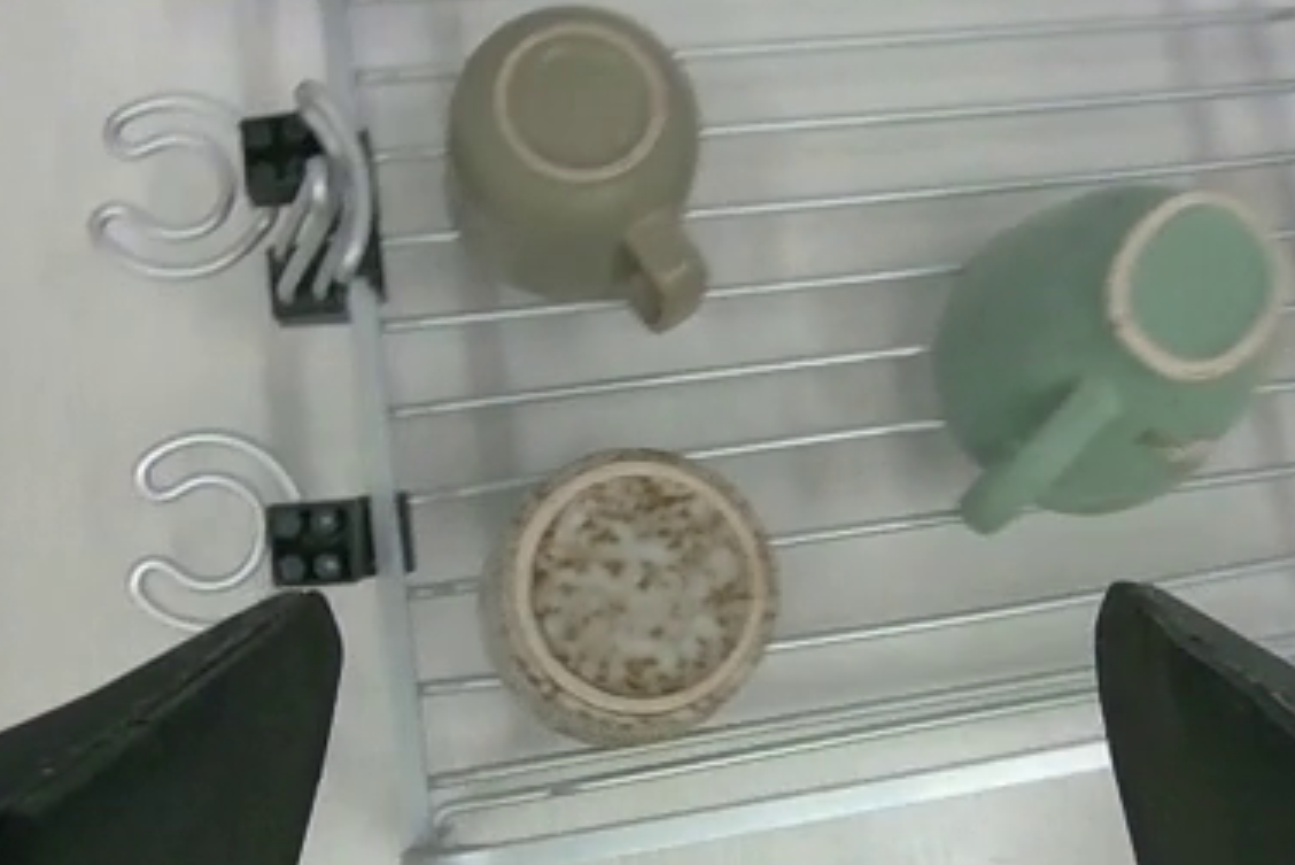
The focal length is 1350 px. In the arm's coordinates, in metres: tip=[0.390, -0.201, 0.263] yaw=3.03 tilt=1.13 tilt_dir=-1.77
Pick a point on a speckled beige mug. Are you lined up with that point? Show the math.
Speckled beige mug: at (635, 597)
Where the gripper would land, going straight down: (595, 713)
Offset right in the picture ≈ 0.009 m
Offset up in the picture ≈ 0.026 m
Picture right, in the arm's axes = (cos(yaw), sin(yaw)) = (cos(3.03), sin(3.03)) = (-0.994, 0.111)
Picture up, in the arm's axes = (-sin(yaw), cos(yaw)) = (-0.111, -0.994)
Move = offset right * picture right + offset up * picture up = 0.009 * (-0.994, 0.111) + 0.026 * (-0.111, -0.994) = (-0.012, -0.025) m
New position = tip + move = (0.390, -0.201) + (-0.012, -0.025) = (0.378, -0.226) m
Distance to move = sqrt((-0.012)^2 + (-0.025)^2) = 0.028 m
Lined up (within 0.02 m)? 0.028 >= 0.02, so no
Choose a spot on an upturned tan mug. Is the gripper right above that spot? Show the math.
Upturned tan mug: at (573, 146)
Where the gripper would land, going straight down: (595, 713)
Offset right in the picture ≈ -0.009 m
Offset up in the picture ≈ 0.128 m
Picture right, in the arm's axes = (cos(yaw), sin(yaw)) = (cos(3.03), sin(3.03)) = (-0.994, 0.111)
Picture up, in the arm's axes = (-sin(yaw), cos(yaw)) = (-0.111, -0.994)
Move = offset right * picture right + offset up * picture up = -0.009 * (-0.994, 0.111) + 0.128 * (-0.111, -0.994) = (-0.005, -0.128) m
New position = tip + move = (0.390, -0.201) + (-0.005, -0.128) = (0.385, -0.329) m
Distance to move = sqrt((-0.005)^2 + (-0.128)^2) = 0.128 m
Lined up (within 0.02 m)? 0.128 >= 0.02, so no
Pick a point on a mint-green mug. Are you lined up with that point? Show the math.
Mint-green mug: at (1107, 342)
Where the gripper would land, going straight down: (595, 713)
Offset right in the picture ≈ 0.117 m
Offset up in the picture ≈ 0.086 m
Picture right, in the arm's axes = (cos(yaw), sin(yaw)) = (cos(3.03), sin(3.03)) = (-0.994, 0.111)
Picture up, in the arm's axes = (-sin(yaw), cos(yaw)) = (-0.111, -0.994)
Move = offset right * picture right + offset up * picture up = 0.117 * (-0.994, 0.111) + 0.086 * (-0.111, -0.994) = (-0.126, -0.072) m
New position = tip + move = (0.390, -0.201) + (-0.126, -0.072) = (0.264, -0.273) m
Distance to move = sqrt((-0.126)^2 + (-0.072)^2) = 0.145 m
Lined up (within 0.02 m)? 0.145 >= 0.02, so no
